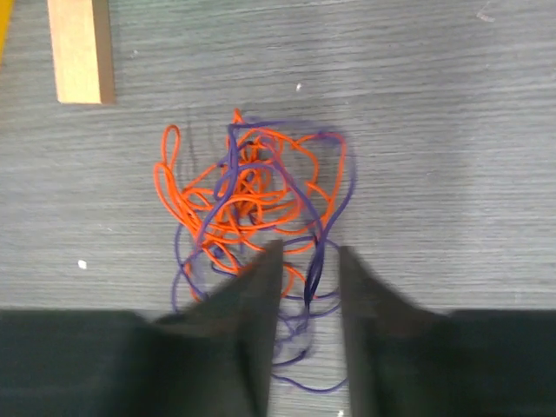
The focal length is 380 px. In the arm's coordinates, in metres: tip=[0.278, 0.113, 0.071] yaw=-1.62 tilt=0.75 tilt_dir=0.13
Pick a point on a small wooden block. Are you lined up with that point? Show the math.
Small wooden block: pixel (77, 16)
Spot straight below the gripper: (328, 225)
Error right in the image ≈ -0.131 m
Error up in the image ≈ 0.109 m
Image right, in the arm's axes = (cos(yaw), sin(yaw)) = (cos(-1.62), sin(-1.62)) = (-0.049, -0.999)
Image up, in the arm's axes = (-sin(yaw), cos(yaw)) = (0.999, -0.049)
Move = error right × image right + error up × image up = -0.131 × (-0.049, -0.999) + 0.109 × (0.999, -0.049) = (0.115, 0.126) m
New position = tip + move = (0.278, 0.113) + (0.115, 0.126) = (0.393, 0.239) m
Distance to move = √(0.115² + 0.126²) = 0.171 m
Lined up (within 0.02 m)? 0.171 ≥ 0.02, so no
